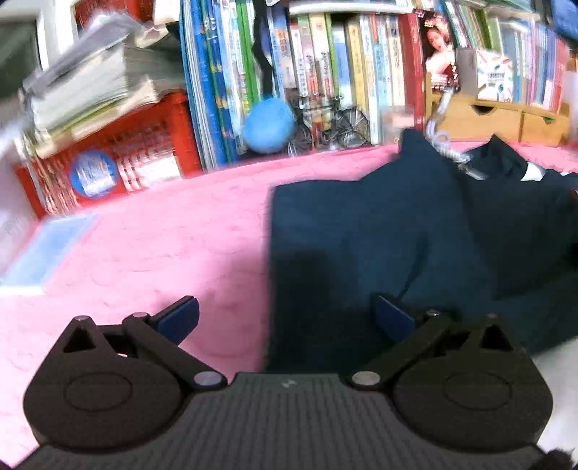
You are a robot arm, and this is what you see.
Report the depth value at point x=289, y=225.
8.1 inches
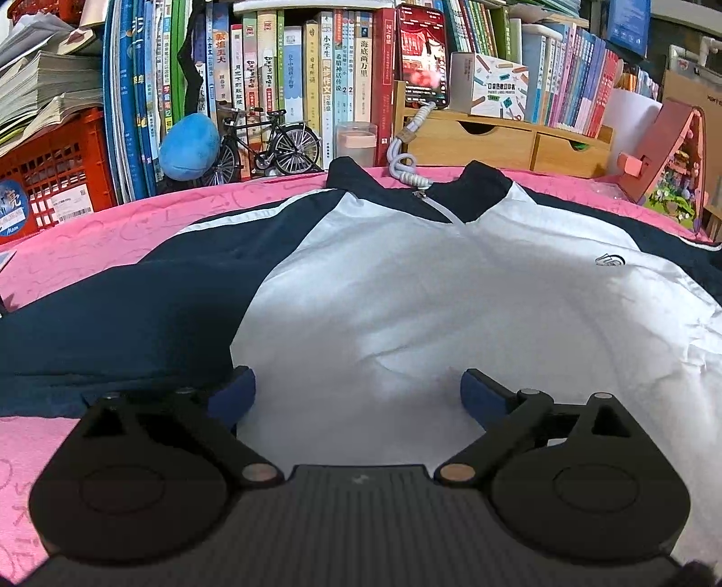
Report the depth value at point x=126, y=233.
11.2 inches
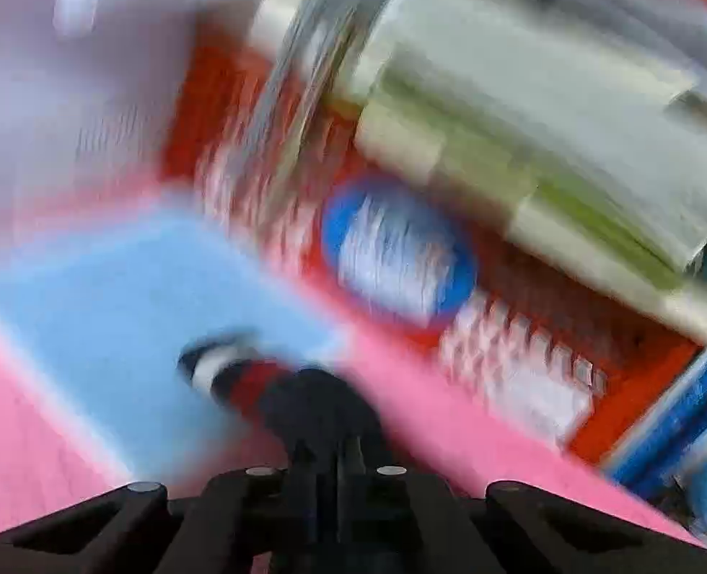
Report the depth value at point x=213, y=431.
10.6 inches
